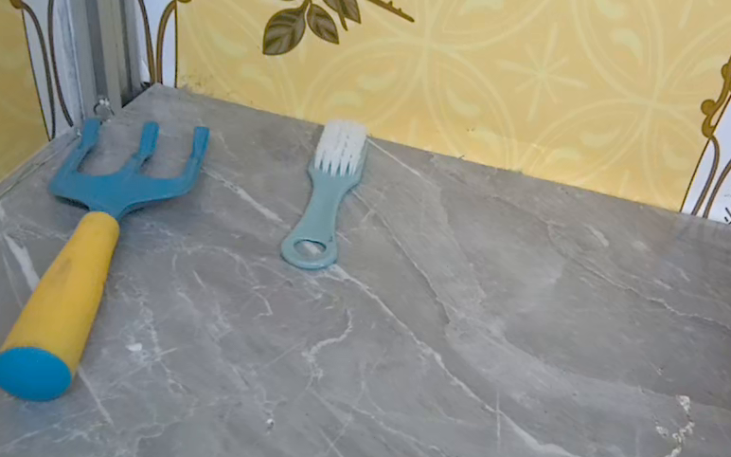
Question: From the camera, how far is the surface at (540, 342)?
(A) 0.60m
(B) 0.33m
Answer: B

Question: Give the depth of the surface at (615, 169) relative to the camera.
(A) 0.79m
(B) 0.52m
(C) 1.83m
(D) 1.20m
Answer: B

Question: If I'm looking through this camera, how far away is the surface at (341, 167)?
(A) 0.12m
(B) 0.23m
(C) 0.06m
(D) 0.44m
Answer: D

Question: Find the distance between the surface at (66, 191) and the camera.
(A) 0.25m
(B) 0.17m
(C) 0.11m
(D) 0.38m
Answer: D

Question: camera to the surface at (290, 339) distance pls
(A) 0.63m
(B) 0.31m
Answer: B

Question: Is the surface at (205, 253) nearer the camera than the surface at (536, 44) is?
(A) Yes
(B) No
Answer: A

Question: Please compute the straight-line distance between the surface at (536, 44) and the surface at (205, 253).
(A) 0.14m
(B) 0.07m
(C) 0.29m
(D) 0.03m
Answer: C

